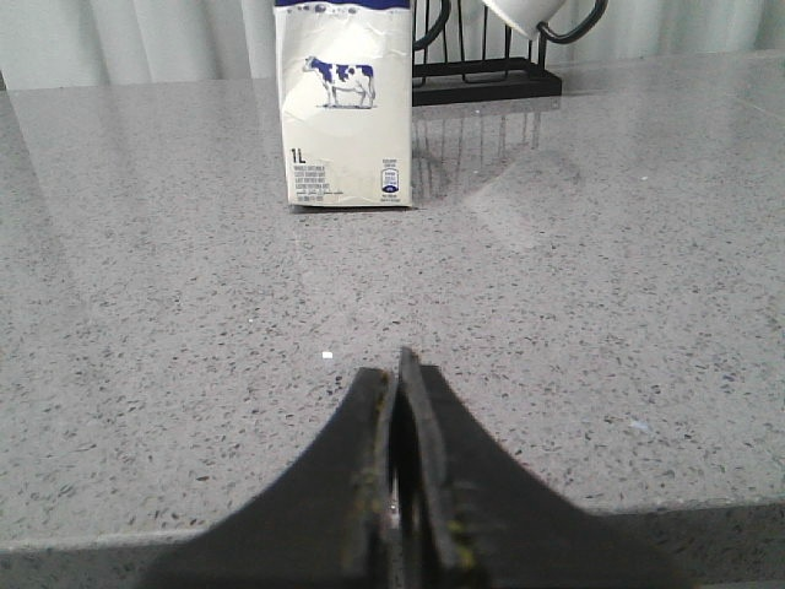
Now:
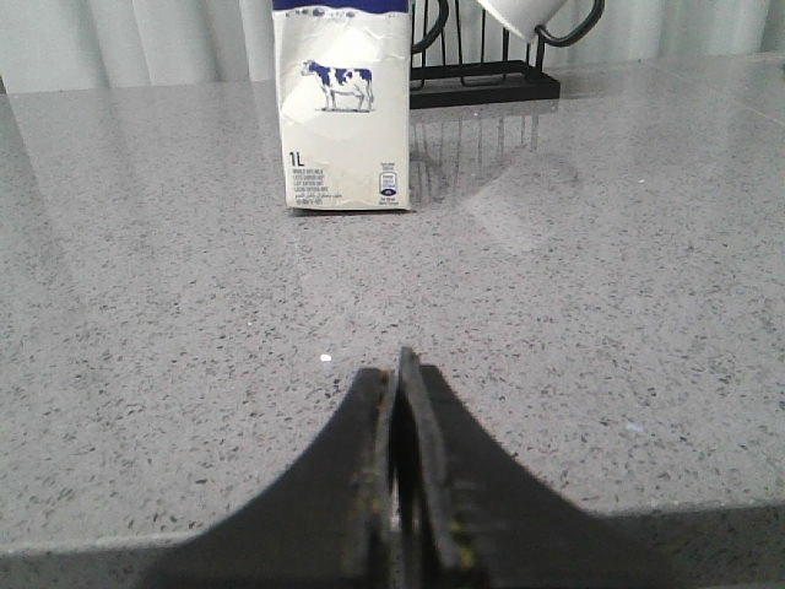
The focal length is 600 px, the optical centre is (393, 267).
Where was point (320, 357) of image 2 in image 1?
[322, 354]
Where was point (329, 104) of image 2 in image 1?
[330, 101]
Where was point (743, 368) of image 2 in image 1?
[748, 366]
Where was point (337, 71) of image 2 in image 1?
[339, 68]
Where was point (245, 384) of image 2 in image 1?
[247, 381]
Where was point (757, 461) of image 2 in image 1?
[762, 459]
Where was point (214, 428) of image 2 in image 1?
[215, 425]
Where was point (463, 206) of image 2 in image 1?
[464, 203]
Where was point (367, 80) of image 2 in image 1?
[369, 76]
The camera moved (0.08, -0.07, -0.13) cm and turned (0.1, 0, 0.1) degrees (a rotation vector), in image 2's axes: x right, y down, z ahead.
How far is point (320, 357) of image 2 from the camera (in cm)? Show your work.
Same point in image 1: (322, 354)
Lens distortion: small
With the camera's turn undone = (322, 354) rotated by (-0.1, 0, -0.1) degrees = (322, 355)
Shift in x = 322 - 320 = 2 px, too small to triangulate
Depth by eye ≈ 24.0 cm
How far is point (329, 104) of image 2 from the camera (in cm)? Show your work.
Same point in image 1: (330, 101)
Lens distortion: small
With the camera's turn undone = (330, 101) rotated by (-0.1, 0, -0.1) degrees = (330, 102)
Shift in y = 102 - 104 = -2 px, too small to triangulate
Depth by eye ≈ 32.8 cm
